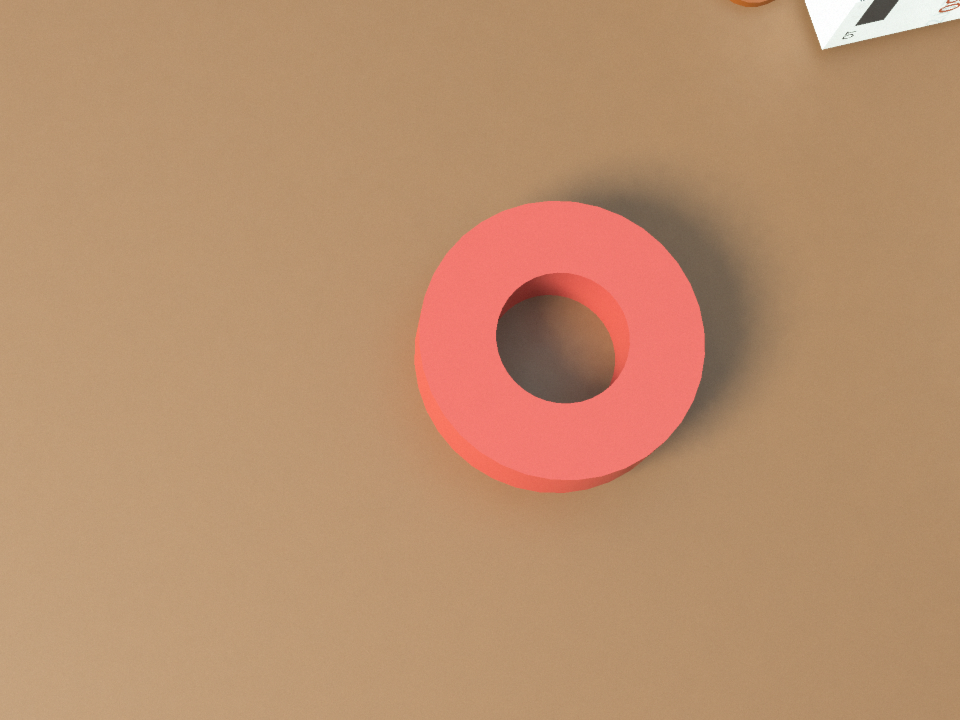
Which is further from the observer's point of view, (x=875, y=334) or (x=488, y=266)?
(x=875, y=334)

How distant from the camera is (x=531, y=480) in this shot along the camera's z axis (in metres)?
0.360

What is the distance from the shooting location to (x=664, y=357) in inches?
14.35

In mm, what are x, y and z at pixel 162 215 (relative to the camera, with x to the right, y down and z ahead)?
(-79, -36, 380)

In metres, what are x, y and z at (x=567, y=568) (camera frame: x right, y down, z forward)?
(0.021, 0.050, 0.369)

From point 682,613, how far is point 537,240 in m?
0.096

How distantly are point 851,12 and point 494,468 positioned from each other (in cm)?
14.6

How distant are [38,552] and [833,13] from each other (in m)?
0.238

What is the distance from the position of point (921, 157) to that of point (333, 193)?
0.507ft

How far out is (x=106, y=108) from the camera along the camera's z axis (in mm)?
386

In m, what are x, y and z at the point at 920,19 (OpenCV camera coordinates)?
(0.116, -0.090, 0.404)

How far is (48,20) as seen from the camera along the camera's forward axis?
1.279ft

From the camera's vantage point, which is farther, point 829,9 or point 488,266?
point 829,9

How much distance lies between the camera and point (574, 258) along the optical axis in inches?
14.50

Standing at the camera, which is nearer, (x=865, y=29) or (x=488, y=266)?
(x=488, y=266)

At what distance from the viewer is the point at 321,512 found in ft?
1.203

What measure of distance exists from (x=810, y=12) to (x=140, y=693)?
24.2 centimetres

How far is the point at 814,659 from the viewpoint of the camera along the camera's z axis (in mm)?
370

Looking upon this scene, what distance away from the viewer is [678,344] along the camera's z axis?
366 mm

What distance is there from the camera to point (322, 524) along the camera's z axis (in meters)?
0.366
